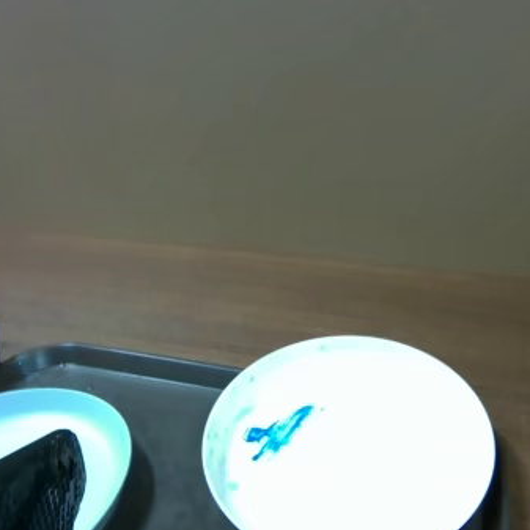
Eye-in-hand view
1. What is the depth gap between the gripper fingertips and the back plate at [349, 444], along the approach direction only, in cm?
Estimated 19.0 cm.
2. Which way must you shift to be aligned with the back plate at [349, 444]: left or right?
That's right.
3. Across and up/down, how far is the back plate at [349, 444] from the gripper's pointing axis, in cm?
You'd move 1.3 cm to the right and 17.7 cm down.
